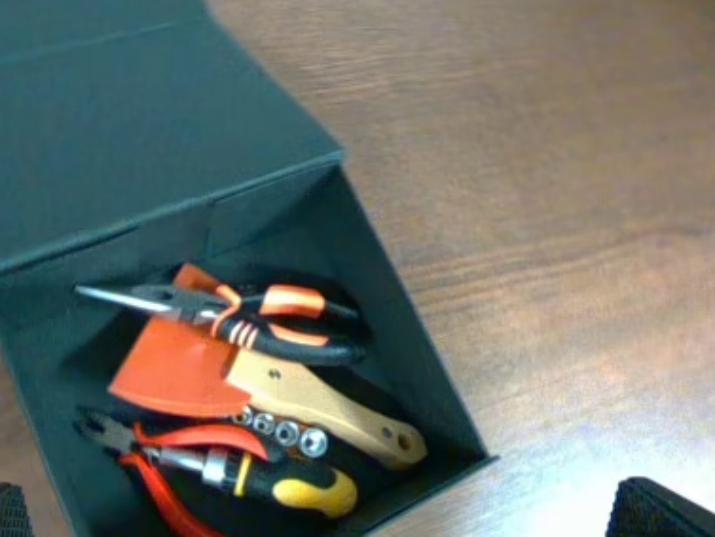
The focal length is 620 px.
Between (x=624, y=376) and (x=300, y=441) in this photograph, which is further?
(x=624, y=376)

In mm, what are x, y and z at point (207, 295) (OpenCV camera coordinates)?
(-87, 16, 353)

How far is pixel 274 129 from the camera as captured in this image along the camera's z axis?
0.357 meters

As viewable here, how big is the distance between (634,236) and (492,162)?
0.434ft

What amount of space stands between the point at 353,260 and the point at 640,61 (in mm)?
380

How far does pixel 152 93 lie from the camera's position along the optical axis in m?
0.375

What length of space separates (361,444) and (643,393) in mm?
229

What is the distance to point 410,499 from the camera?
31.5 centimetres

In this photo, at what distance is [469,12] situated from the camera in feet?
1.749

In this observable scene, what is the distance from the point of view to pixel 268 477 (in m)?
0.328

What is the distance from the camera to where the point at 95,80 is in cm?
38.2

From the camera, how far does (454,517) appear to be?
0.381m

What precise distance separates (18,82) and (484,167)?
1.075 feet

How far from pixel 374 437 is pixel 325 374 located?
0.050 m

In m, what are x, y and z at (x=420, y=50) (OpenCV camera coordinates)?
(0.049, -0.173, 0.501)

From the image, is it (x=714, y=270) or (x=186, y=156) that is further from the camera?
(x=714, y=270)

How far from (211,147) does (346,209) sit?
83 millimetres

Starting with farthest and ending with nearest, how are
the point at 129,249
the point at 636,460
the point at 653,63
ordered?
1. the point at 653,63
2. the point at 636,460
3. the point at 129,249

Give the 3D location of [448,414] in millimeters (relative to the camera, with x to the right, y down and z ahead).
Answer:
(51, 83, 351)

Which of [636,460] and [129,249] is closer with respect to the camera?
[129,249]

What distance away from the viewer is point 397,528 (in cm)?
36.7

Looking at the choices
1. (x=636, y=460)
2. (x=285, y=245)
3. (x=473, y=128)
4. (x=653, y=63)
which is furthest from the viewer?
(x=653, y=63)

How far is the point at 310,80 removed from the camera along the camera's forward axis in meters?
0.458
